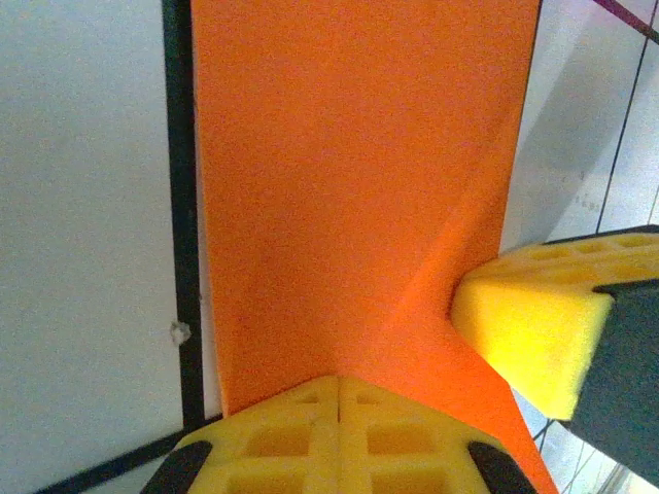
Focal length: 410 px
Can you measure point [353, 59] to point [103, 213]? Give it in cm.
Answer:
approx. 5.0 centimeters
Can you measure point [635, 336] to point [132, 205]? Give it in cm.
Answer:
approx. 10.3 centimeters
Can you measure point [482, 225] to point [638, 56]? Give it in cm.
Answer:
approx. 12.2 centimeters
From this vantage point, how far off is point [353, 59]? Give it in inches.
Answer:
approx. 2.9 inches
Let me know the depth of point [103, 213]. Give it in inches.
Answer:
approx. 2.1 inches
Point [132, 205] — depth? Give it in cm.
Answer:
approx. 5.7 centimeters
